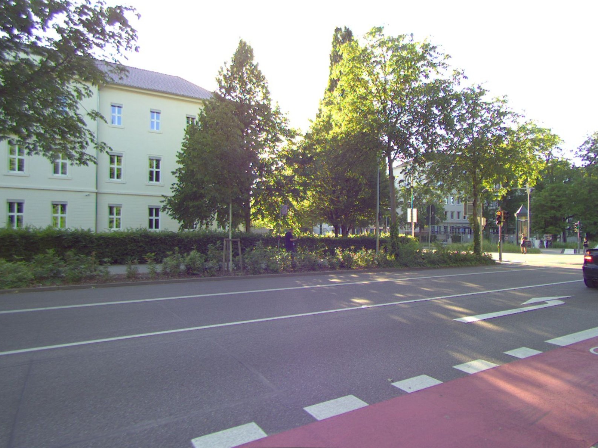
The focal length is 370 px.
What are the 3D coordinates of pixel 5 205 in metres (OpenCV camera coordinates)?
(-20.95, -1.23, 26.20)

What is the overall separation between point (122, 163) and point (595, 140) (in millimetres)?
60184

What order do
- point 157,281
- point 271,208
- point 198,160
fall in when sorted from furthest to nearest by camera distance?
point 271,208 > point 198,160 > point 157,281

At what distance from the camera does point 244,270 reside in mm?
13731

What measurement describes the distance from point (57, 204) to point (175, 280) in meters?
21.9

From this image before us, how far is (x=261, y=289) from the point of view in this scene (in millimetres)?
9613

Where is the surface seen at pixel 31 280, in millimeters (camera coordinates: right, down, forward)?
(-7587, 1539, 10414)

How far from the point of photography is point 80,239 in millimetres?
15856

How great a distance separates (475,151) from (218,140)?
13437 mm

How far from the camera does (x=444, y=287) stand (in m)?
9.82

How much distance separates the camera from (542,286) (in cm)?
999

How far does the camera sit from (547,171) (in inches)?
2281

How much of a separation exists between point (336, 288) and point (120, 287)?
585cm

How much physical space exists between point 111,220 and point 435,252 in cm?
2494

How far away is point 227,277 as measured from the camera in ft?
40.5

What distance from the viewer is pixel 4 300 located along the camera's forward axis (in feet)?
26.3

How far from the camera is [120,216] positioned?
99.6 feet

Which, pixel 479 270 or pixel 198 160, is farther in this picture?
pixel 479 270

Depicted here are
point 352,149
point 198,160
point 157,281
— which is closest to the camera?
point 157,281

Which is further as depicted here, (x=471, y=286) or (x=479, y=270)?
(x=479, y=270)

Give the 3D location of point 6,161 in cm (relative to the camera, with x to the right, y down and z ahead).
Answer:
(-2097, -433, 2633)

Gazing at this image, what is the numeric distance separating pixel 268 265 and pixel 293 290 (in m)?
5.07
